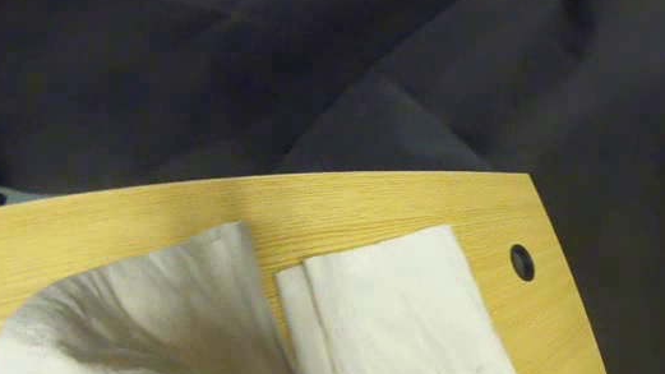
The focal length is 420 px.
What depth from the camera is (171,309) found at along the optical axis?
0.260m

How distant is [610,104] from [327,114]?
0.454 meters

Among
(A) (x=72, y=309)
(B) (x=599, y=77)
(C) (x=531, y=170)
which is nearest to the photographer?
(A) (x=72, y=309)

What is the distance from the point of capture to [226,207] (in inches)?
12.90

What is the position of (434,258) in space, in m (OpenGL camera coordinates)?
(0.107, -0.084, -0.411)

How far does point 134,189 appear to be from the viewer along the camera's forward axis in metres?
0.308

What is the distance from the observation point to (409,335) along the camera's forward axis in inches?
14.20

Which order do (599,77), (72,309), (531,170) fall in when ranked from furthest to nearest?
(531,170)
(599,77)
(72,309)

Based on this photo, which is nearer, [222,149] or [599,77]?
[599,77]

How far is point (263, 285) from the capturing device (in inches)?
12.11

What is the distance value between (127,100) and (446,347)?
0.629 meters

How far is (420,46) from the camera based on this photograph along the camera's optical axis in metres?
0.579

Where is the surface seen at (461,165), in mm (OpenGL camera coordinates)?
(221, 48, -688)

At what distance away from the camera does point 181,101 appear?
639 millimetres

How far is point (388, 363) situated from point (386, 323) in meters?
0.042

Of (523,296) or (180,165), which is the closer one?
(523,296)

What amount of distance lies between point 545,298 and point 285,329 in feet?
1.390

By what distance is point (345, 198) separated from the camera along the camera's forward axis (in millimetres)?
397

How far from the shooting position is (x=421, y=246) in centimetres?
41.0

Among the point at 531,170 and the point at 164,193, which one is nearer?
the point at 164,193

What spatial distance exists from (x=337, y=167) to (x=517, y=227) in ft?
1.107

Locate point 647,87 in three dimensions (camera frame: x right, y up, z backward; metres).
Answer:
(0.434, 0.198, -0.452)

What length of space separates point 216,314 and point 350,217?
16.8 centimetres
